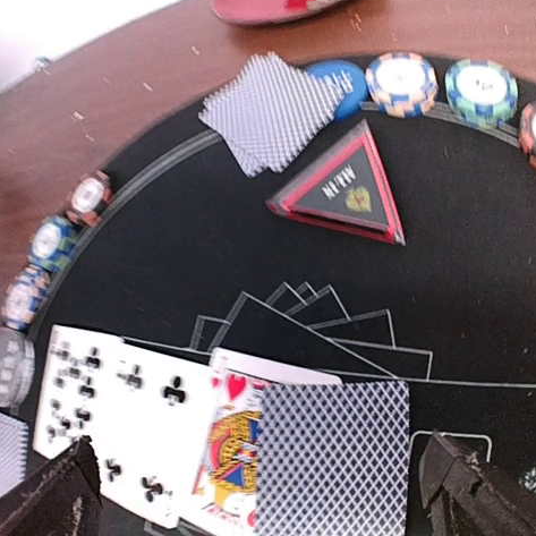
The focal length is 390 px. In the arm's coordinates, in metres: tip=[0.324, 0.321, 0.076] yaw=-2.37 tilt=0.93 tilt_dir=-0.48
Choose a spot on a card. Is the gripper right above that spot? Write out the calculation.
Card: pixel (221, 507)
Spot straight below the gripper: (322, 454)
Error right in the picture ~ -0.046 m
Error up in the picture ~ -0.025 m
Picture right, in the arm's axes = (cos(yaw), sin(yaw)) = (cos(-2.37), sin(-2.37)) = (-0.717, -0.697)
Picture up, in the arm's axes = (-sin(yaw), cos(yaw)) = (0.697, -0.717)
Move = error right * picture right + error up * picture up = -0.046 * (-0.717, -0.697) + (-0.025) * (0.697, -0.717) = (0.016, 0.050) m
New position = tip + move = (0.324, 0.321) + (0.016, 0.050) = (0.340, 0.371) m
Length of the move = sqrt(0.016**2 + 0.050**2) = 0.052 m
Lined up (within 0.02 m)? 0.052 >= 0.02, so no
